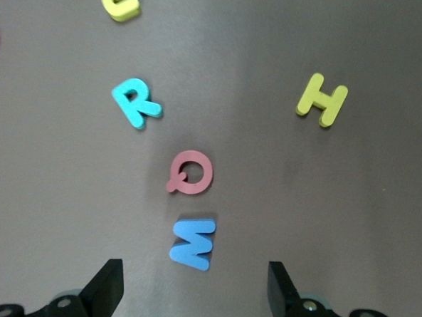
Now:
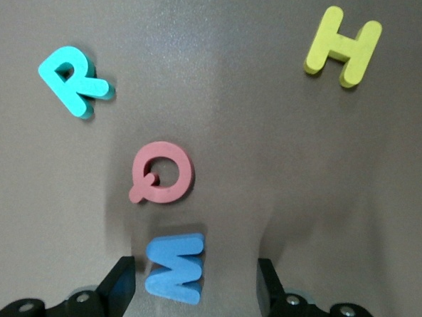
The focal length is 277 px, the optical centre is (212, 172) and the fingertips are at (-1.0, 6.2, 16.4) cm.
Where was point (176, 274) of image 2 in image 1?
[193, 246]
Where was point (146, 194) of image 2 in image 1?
[178, 186]
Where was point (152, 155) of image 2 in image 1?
[186, 160]
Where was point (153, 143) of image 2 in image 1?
[187, 151]
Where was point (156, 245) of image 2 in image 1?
[181, 224]
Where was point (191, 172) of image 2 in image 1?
[211, 174]
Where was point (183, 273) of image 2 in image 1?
[199, 246]
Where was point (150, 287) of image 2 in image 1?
[173, 255]
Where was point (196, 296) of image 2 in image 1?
[206, 264]
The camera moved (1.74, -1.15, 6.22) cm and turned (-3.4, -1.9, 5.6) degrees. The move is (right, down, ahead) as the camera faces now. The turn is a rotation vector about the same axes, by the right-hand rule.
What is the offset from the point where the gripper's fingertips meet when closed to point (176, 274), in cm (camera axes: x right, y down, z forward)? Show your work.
In image 1: (193, 246)
Lens distortion: small
With the camera's turn undone = (193, 246) rotated by (3.4, 1.9, -5.6) degrees = (209, 230)
Parallax in y = 230 - 274 = -44 px
Pixels from centre = 230 - 172 = 58 px
Depth = (focal length * move down - pixels from centre * move ahead) / parallax = (277 * (-1.15) - 58 * 6.22) / (-44) = (-318.55 - 360.76) / (-44) = -679.31 / (-44) = 15.4 cm
Right of the camera = (x - centre x) * depth / focal length = (176 - 212) * 15.4 / 277 = -2.0 cm
Down from the camera = (y - centre y) * depth / focal length = (274 - 172) * 15.4 / 277 = 5.7 cm
From the fingertips = (right, down, depth) - fingertips = (-2.0, 5.7, 15.4) - (-1.0, 6.2, 16.4) = (-1.0, -0.5, -1.0) cm
Would closing now pinch that exact spot? yes
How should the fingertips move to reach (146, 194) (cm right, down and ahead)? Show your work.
In image 1: (178, 186)
Lens distortion: small
With the camera's turn undone = (178, 186) rotated by (3.4, 1.9, -5.6) degrees = (188, 172)
Parallax in x = 188 - 146 = 42 px
Pixels from centre = 188 - 212 = -24 px
Depth = (focal length * move right - pixels from centre * move ahead) / parallax = (277 * 1.74 - (-24) * 6.22) / 42 = (481.98 - (-149.28)) / 42 = 631.26 / 42 = 15.0 cm
Right of the camera = (x - centre x) * depth / focal length = (146 - 212) * 15.0 / 277 = -3.6 cm
Down from the camera = (y - centre y) * depth / focal length = (194 - 172) * 15.0 / 277 = 1.2 cm
From the fingertips = (right, down, depth) - fingertips = (-3.6, 1.2, 15.0) - (-1.0, 6.2, 16.4) = (-2.6, -5.0, -1.4) cm
Would closing now pinch that exact spot? no
